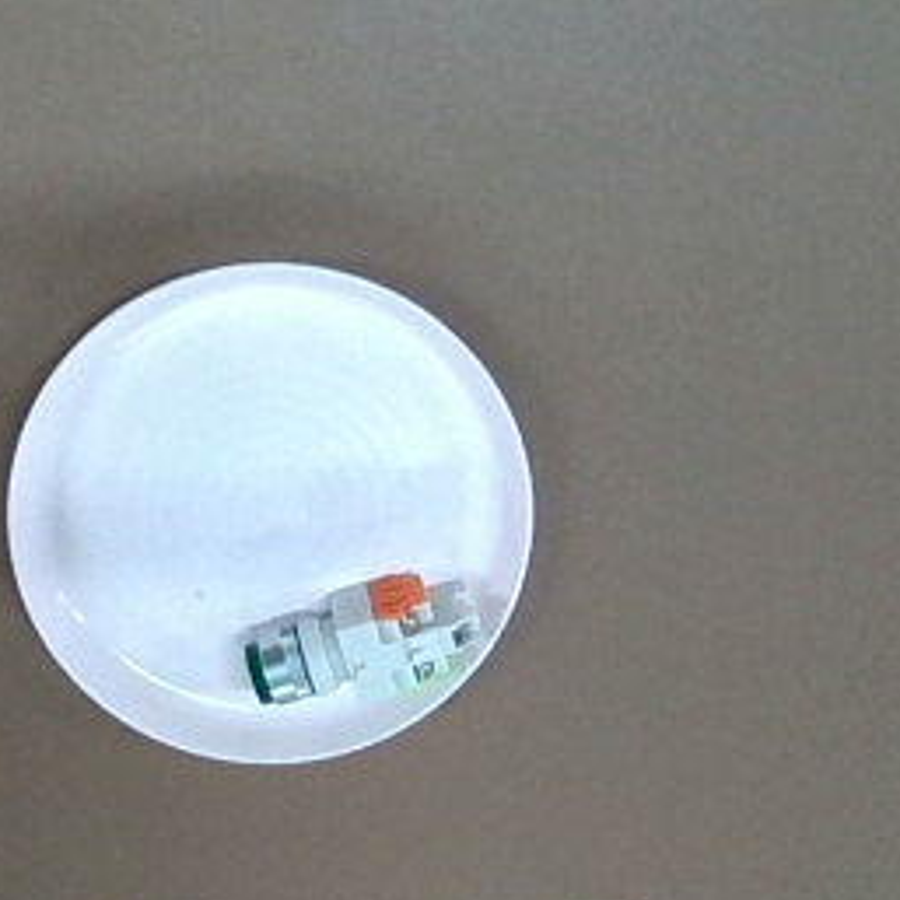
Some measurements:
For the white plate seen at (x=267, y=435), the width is 7.3 in.
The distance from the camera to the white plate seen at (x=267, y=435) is 18.9 in.
